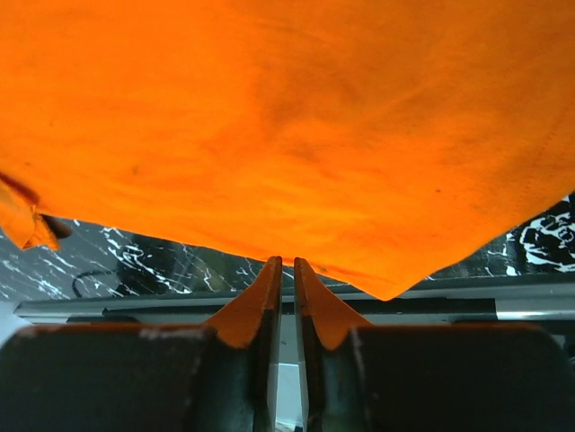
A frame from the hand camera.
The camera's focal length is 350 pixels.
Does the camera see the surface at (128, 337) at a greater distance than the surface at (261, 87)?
no
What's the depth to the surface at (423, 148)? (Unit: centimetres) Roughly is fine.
Looks like 16 centimetres.
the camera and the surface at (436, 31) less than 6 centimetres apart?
no
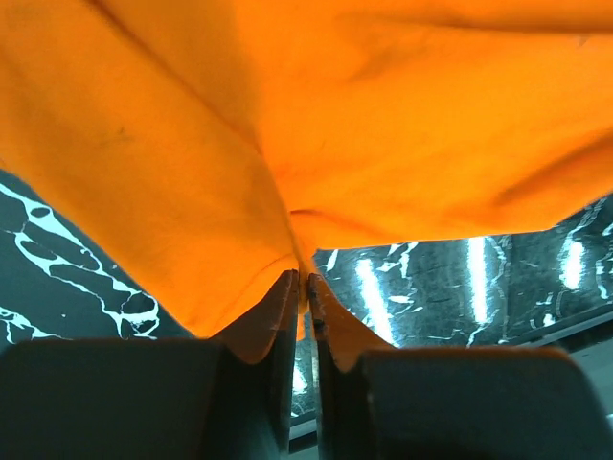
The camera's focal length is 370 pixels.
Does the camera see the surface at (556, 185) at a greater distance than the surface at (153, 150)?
yes
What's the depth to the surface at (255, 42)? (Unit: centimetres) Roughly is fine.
Looks like 14 centimetres.
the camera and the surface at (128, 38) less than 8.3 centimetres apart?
no
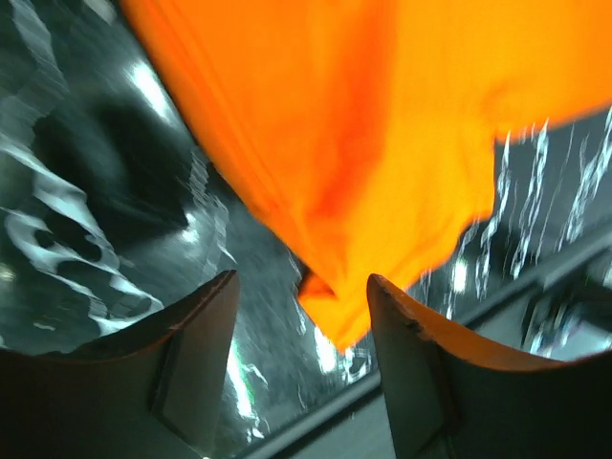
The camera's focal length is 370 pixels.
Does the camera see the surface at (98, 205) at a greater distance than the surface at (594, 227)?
no
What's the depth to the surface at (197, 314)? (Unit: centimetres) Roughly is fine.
Looks like 10 centimetres.
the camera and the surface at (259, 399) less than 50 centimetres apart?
yes
